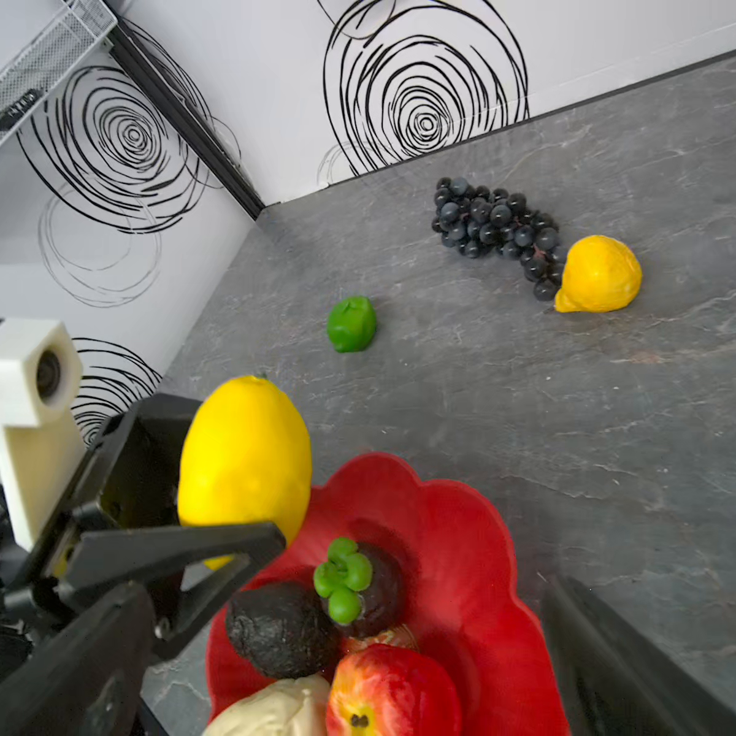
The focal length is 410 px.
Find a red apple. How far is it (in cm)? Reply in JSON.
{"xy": [393, 693], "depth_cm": 21.6}
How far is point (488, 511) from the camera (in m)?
0.255
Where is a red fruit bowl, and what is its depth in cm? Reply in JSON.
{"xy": [434, 522], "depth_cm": 29.6}
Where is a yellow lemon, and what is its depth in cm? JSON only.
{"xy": [601, 272], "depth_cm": 30.1}
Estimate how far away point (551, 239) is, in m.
0.366
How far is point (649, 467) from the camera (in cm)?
26.4
